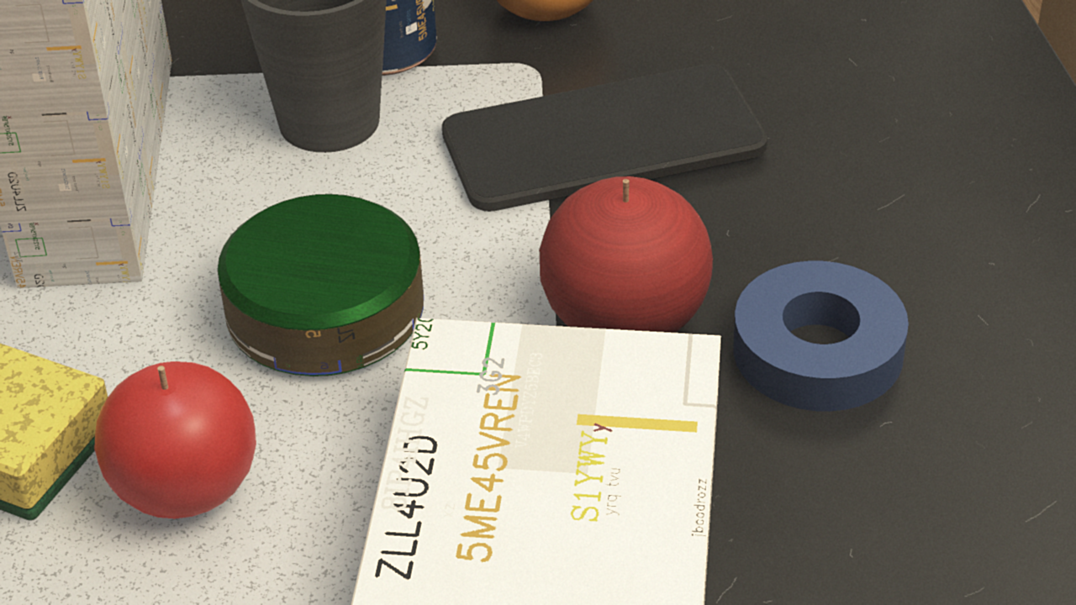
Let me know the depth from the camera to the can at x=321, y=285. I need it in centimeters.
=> 83.2cm
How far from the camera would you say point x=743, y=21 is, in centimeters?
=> 102.6cm
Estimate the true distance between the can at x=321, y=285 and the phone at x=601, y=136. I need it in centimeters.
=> 17.8cm
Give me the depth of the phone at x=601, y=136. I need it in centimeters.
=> 94.4cm
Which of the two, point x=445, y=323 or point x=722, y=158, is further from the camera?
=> point x=722, y=158
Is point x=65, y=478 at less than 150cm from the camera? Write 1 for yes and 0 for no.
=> 1
